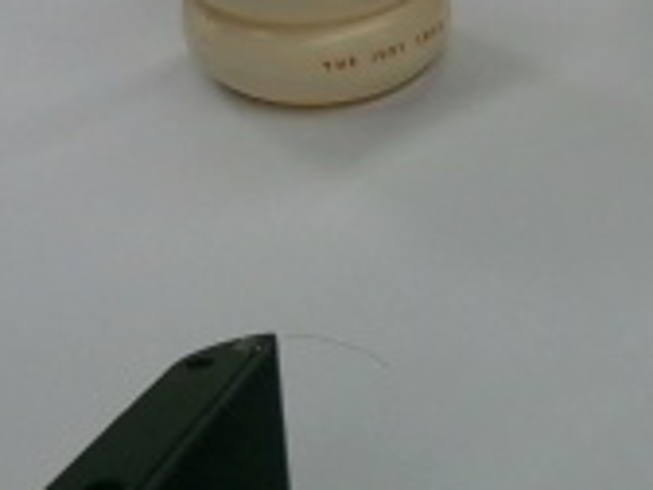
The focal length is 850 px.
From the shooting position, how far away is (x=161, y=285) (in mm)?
260

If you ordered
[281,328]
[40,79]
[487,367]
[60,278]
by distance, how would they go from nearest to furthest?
[487,367], [281,328], [60,278], [40,79]

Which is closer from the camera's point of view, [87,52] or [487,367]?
[487,367]

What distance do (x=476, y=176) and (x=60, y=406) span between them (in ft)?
0.471

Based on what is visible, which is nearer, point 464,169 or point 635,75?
point 464,169

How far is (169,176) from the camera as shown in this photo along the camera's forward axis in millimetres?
302

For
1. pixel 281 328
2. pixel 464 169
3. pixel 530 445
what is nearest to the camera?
pixel 530 445

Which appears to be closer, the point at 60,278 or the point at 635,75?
the point at 60,278

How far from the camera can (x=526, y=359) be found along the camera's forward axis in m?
0.219

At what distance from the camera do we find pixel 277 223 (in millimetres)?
277

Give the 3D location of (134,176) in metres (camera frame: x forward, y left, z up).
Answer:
(0.304, 0.062, 0.022)

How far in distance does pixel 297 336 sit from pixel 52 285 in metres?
0.077

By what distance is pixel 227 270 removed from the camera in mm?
262

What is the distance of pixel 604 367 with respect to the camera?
213 millimetres

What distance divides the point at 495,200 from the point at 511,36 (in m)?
0.113

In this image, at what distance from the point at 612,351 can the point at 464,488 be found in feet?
0.192

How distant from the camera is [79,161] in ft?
1.032

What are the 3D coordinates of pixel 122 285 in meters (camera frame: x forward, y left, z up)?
(0.262, 0.057, -0.013)

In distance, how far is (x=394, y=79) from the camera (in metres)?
0.322

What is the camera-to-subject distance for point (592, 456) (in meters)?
0.193

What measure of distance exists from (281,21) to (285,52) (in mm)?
10

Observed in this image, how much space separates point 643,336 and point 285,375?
9.7 cm

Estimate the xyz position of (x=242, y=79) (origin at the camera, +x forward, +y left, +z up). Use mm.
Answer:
(323, 28, 59)
